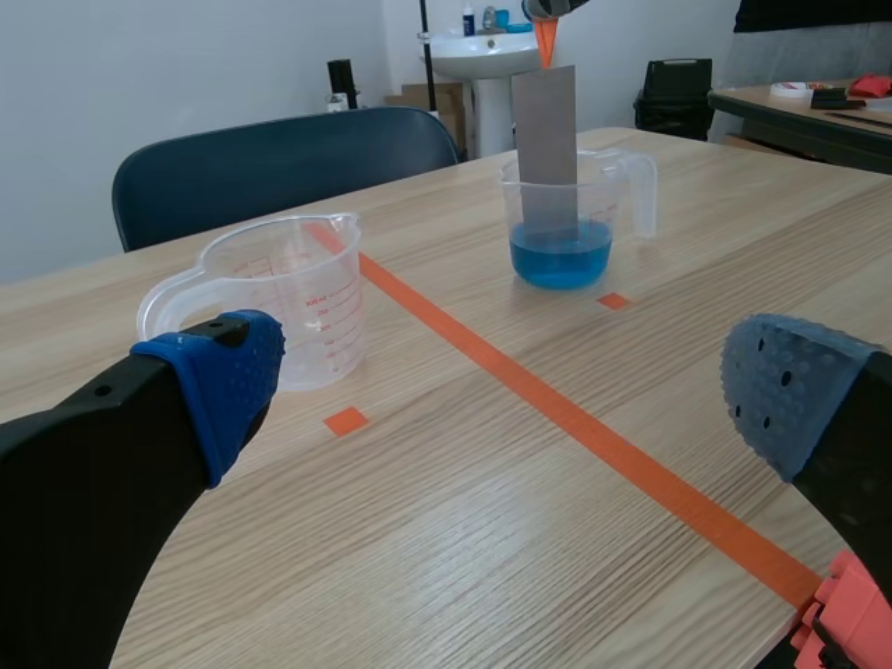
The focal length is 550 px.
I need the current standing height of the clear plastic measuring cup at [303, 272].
8.6 cm
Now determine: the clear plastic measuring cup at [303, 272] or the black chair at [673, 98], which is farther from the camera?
the black chair
